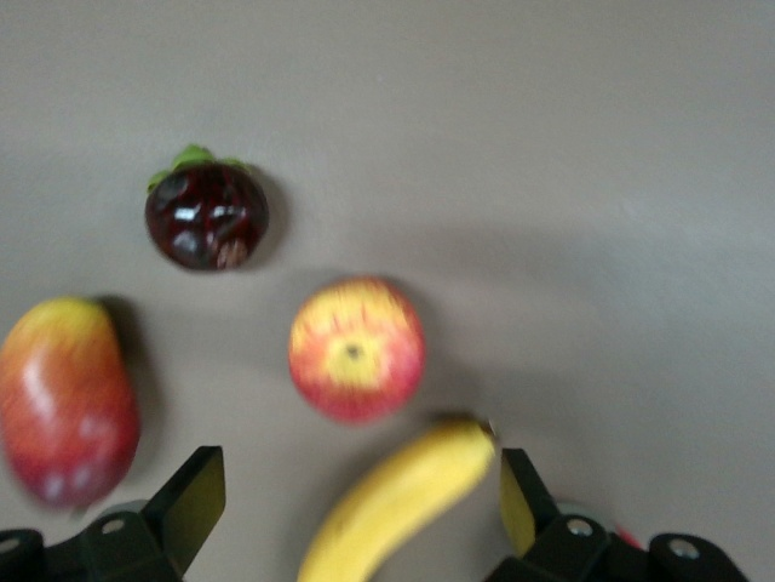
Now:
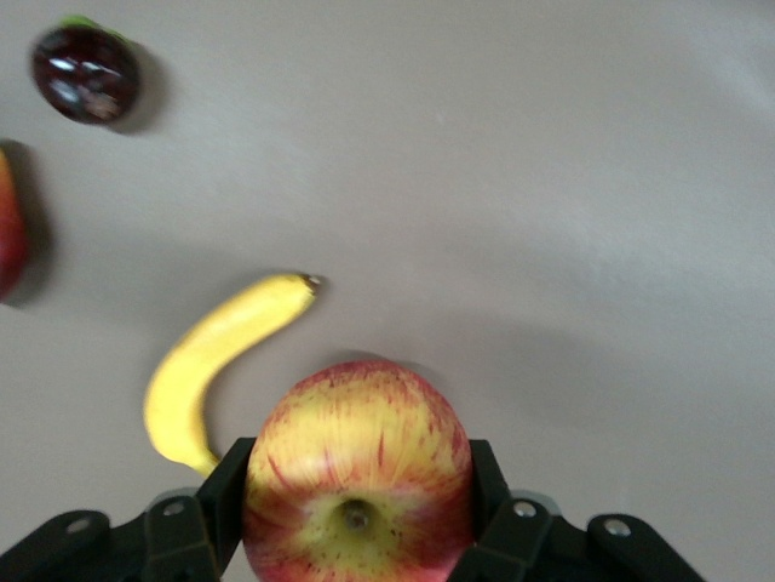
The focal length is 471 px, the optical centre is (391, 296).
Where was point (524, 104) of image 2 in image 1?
[732, 178]
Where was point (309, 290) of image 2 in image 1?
[490, 442]
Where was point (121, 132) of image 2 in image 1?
[241, 272]
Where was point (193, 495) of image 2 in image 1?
on the gripper
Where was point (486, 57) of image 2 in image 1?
[678, 128]
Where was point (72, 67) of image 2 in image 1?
[194, 215]
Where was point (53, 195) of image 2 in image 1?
[164, 353]
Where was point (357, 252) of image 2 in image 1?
[534, 381]
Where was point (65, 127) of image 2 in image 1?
[178, 274]
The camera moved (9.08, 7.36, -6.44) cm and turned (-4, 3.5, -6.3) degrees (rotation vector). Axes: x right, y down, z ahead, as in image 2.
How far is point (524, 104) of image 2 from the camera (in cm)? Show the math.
Match in image 1: (732, 178)
Lens distortion: small
Corrected for the turn = (732, 178) rotated by (4, -3.5, 6.3) degrees = (707, 184)
Parallax in x = 707 − 524 = 183 px
Pixels from centre = 707 − 391 = 316 px
Depth = (focal length × move right − pixels from centre × move ahead) ÷ parallax = (471 × 9.08 − 316 × (-6.44)) ÷ 183 = (4276.68 − (-2035.04)) ÷ 183 = 6311.72 ÷ 183 = 34.5 cm
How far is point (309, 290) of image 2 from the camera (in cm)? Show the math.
Match in image 1: (490, 442)
Lens distortion: small
Corrected for the turn = (490, 442) rotated by (4, -3.5, 6.3) degrees = (444, 414)
Parallax in x = 444 − 309 = 135 px
Pixels from centre = 444 − 391 = 53 px
Depth = (focal length × move right − pixels from centre × move ahead) ÷ parallax = (471 × 9.08 − 53 × (-6.44)) ÷ 135 = (4276.68 − (-341.32)) ÷ 135 = 4618 ÷ 135 = 34.2 cm
